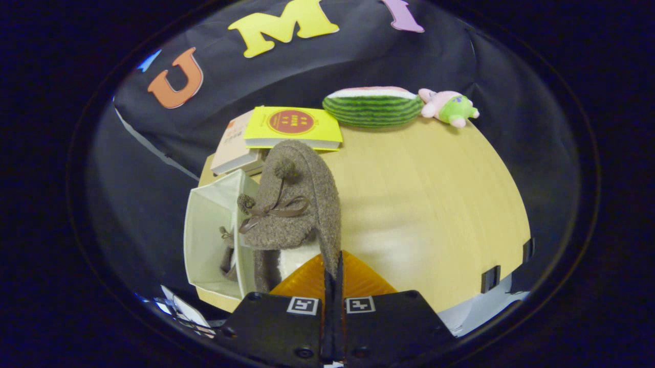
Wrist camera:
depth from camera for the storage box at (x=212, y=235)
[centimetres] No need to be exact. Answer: 35 centimetres
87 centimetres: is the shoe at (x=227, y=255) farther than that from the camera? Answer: no
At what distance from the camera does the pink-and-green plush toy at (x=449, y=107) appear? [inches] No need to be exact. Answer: 13 inches
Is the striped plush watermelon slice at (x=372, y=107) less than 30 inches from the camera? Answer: yes
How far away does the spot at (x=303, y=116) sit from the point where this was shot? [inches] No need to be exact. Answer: 18 inches
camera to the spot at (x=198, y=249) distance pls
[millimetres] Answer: 283 millimetres
